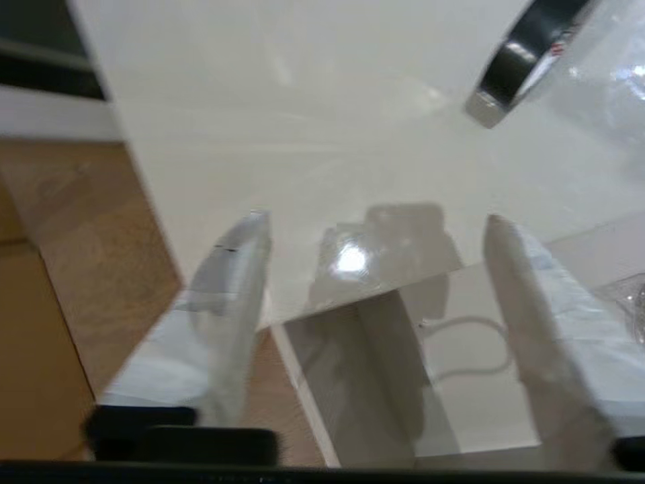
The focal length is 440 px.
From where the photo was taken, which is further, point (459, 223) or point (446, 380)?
point (446, 380)

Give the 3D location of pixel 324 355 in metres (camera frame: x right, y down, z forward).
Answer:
(0.003, 0.120, 0.461)

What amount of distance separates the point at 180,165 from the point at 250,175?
68 mm

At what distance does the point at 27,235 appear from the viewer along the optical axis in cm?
148.0

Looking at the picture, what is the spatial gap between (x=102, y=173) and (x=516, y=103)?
1300 mm

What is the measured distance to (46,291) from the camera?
147.2cm

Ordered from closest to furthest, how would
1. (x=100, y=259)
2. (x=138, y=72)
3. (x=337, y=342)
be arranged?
1. (x=138, y=72)
2. (x=337, y=342)
3. (x=100, y=259)

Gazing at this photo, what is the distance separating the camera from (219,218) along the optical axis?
36.0cm

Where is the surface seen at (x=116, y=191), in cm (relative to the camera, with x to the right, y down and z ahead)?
(-59.4, -14.7, 128.1)

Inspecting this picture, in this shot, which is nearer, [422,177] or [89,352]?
[422,177]

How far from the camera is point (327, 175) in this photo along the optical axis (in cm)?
31.8

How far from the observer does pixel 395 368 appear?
1.807 ft

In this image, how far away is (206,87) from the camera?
0.349 meters

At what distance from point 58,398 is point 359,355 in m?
1.296

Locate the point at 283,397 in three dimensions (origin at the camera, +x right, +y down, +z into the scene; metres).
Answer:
(-0.100, 0.405, 1.136)

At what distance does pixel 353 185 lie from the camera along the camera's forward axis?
311 millimetres

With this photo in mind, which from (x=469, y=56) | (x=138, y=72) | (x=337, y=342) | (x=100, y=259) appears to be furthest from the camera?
(x=100, y=259)

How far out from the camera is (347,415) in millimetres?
462

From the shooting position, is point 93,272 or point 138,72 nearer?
point 138,72

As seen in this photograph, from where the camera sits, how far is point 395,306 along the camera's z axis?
0.538 meters

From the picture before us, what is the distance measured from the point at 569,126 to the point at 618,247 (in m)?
0.241

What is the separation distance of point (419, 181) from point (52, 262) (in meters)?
1.522

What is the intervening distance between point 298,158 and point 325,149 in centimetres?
2.3
